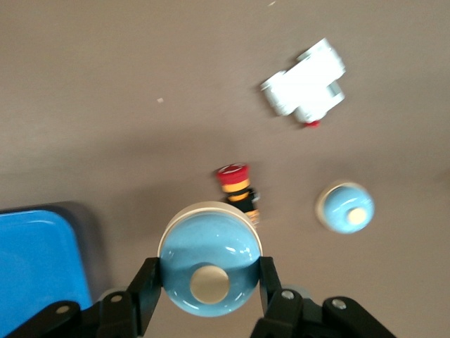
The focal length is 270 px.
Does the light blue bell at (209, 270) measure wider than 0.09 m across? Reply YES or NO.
NO
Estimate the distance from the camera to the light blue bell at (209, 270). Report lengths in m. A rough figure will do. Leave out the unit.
0.14
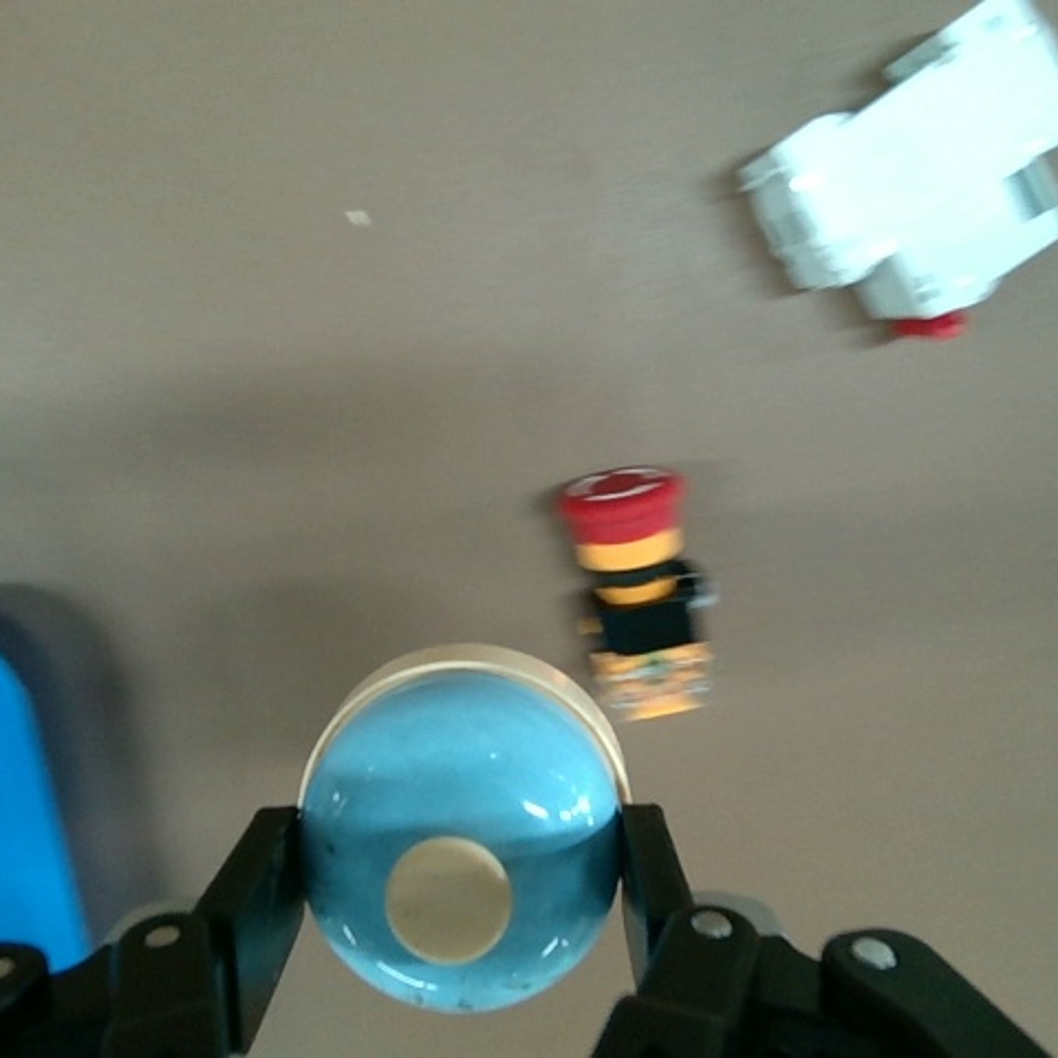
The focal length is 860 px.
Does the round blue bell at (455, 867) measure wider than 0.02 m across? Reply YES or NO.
YES
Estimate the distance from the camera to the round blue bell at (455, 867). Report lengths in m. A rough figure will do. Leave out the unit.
0.13
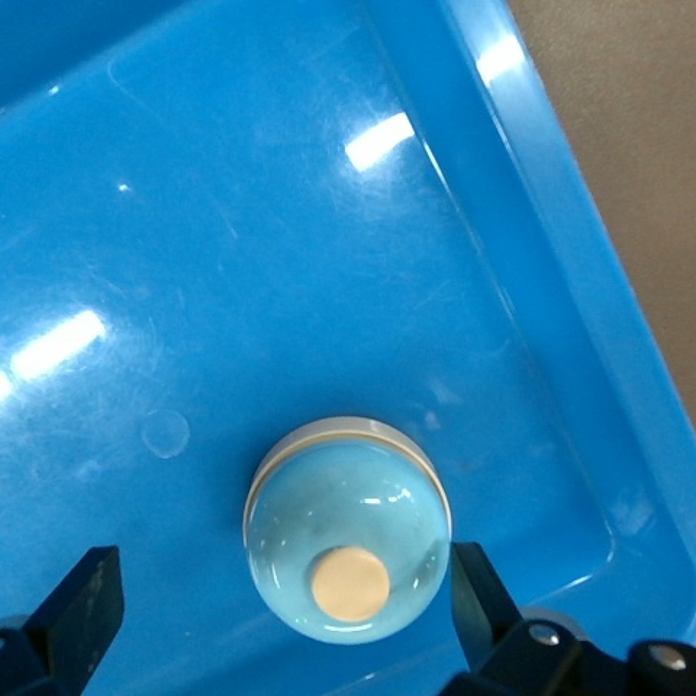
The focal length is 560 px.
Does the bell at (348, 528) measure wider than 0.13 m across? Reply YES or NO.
NO
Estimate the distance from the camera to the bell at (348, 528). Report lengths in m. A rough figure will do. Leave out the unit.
0.15
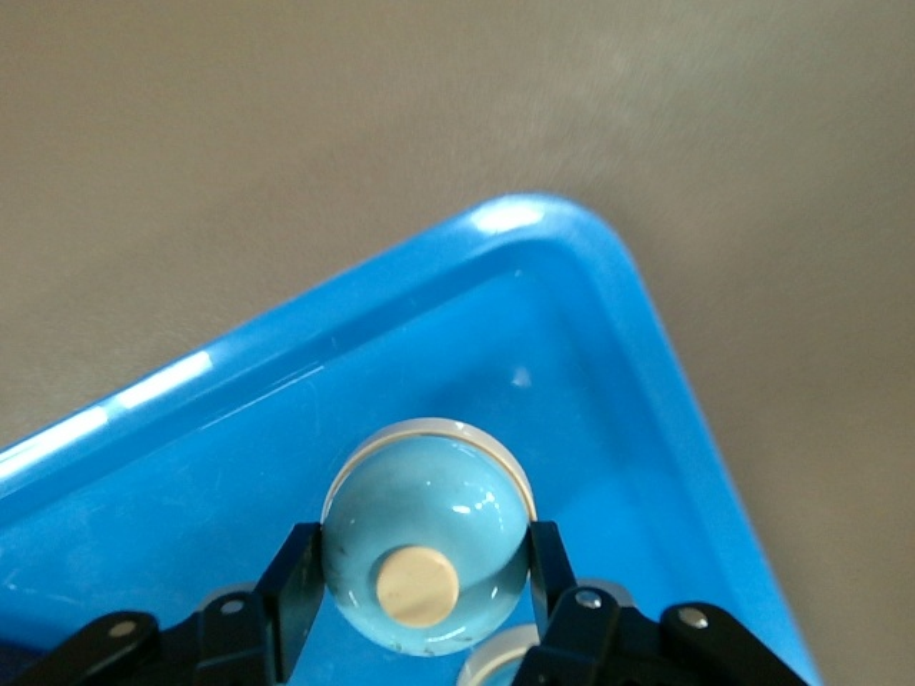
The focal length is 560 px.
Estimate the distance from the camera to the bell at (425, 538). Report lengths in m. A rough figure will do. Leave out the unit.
0.13
